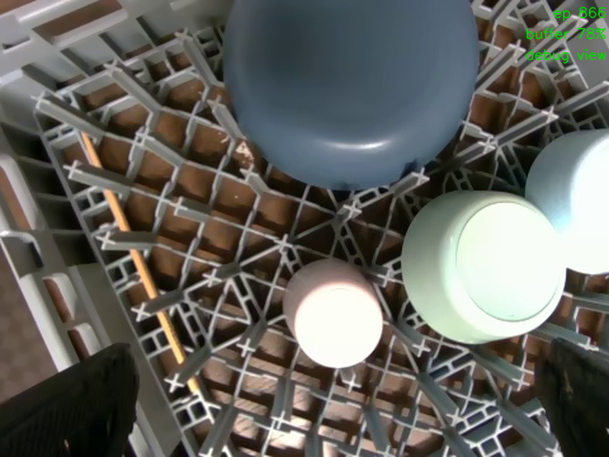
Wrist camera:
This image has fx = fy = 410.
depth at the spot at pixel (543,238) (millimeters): 276
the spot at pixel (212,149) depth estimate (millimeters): 372
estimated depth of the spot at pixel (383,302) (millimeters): 356
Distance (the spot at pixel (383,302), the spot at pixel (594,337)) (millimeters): 201
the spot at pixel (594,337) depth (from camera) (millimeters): 361
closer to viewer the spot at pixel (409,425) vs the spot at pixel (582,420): spot at pixel (582,420)
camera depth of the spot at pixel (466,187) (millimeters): 358
